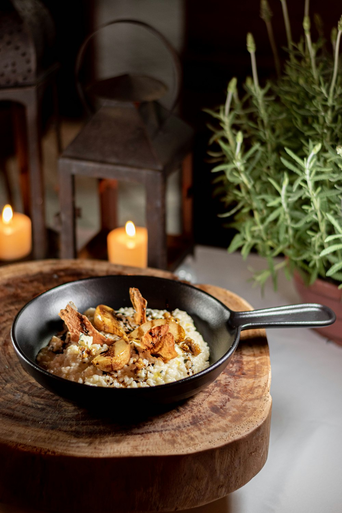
**Question:** the depth at the black cast iron skillet at (159, 298)? Report lengths in cm.
**Answer:** 88.5cm

**Question:** Give me the range from the camera to the creamy risotto at (125, 347). Report lengths in cm.
**Answer:** 76.8cm

**Question:** From where this photo was taken, how far away is the lit candle at (128, 246)? Report lengths in cm.
**Answer:** 112.3cm

**Question:** The point at (35, 162): less than 160cm from camera?
**Answer:** yes

**Question:** At what distance from the camera does the point at (301, 400) appear? Report lengths in cm.
**Answer:** 91.9cm

**Question:** Verify: the point at (153, 109) has smaller depth from the camera than the point at (292, 430).
**Answer:** no

